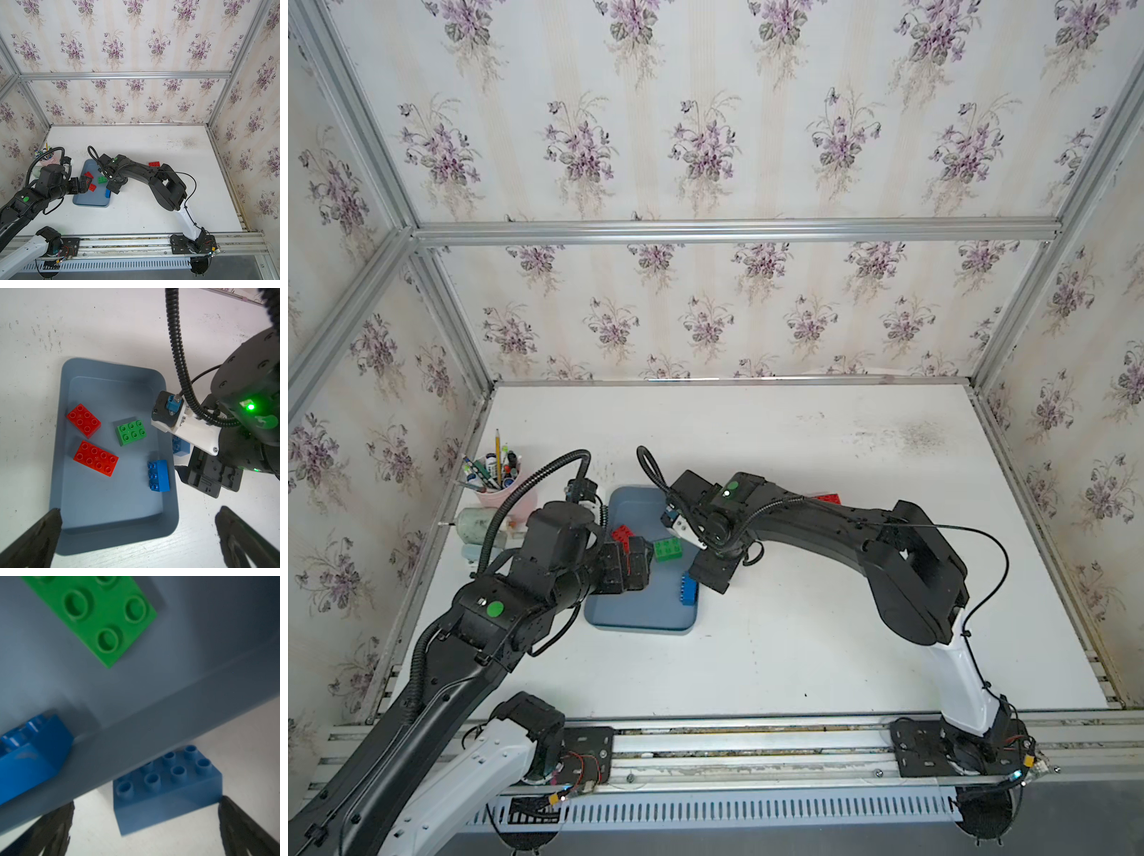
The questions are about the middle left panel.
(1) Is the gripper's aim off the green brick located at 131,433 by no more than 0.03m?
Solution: No.
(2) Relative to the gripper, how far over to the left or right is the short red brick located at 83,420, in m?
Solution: For the short red brick located at 83,420: 0.094m to the left.
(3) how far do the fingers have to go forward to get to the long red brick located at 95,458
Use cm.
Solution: About 13.9cm.
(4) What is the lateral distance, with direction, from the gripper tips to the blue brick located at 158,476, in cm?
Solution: Probably 3.0cm to the right.
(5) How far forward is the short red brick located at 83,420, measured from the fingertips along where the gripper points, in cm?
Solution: I'd say 17.4cm.
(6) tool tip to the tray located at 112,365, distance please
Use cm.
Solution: Around 25.6cm, I'd say.
